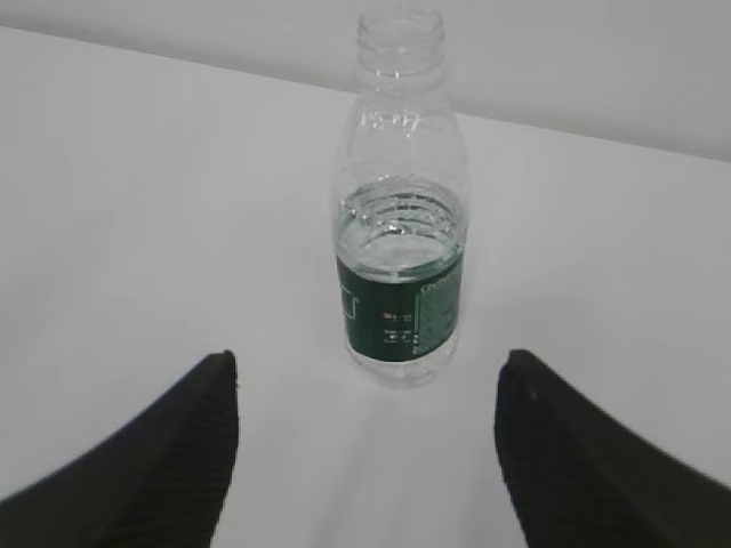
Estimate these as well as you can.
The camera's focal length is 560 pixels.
How far does the TCP still need to travel forward to reach the level of the bottle?
a: 51.2 cm b: 23.7 cm c: 11.0 cm
-> c: 11.0 cm
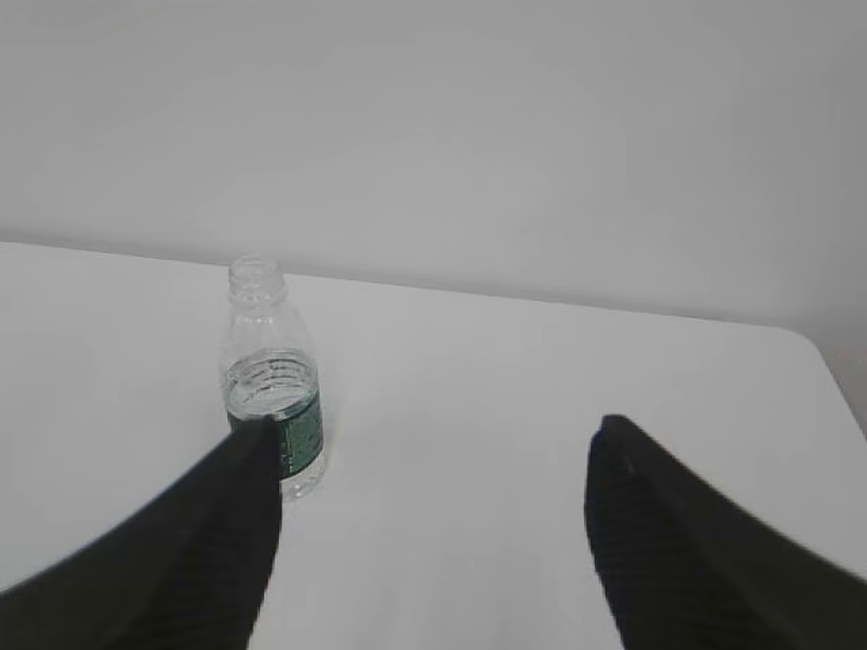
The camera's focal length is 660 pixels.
How far does the TCP still need to travel forward to reach the level of the bottle?
a: 25.1 cm b: 51.4 cm
-> a: 25.1 cm
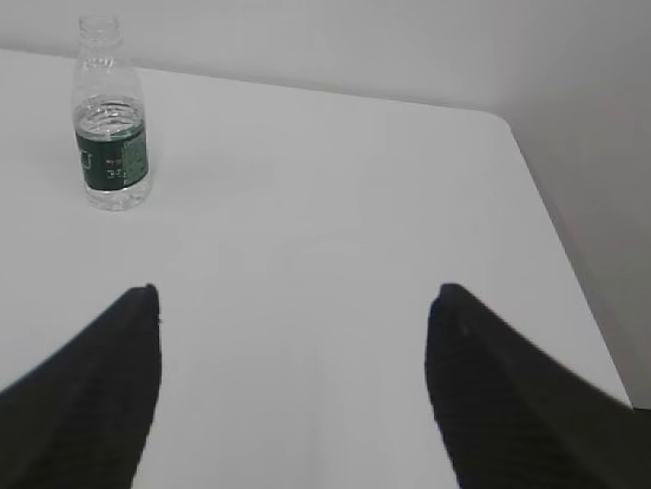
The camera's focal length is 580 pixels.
How far does the TCP still need to travel forward to reach the level of the bottle?
a: 17.2 cm b: 36.9 cm c: 79.2 cm
-> b: 36.9 cm
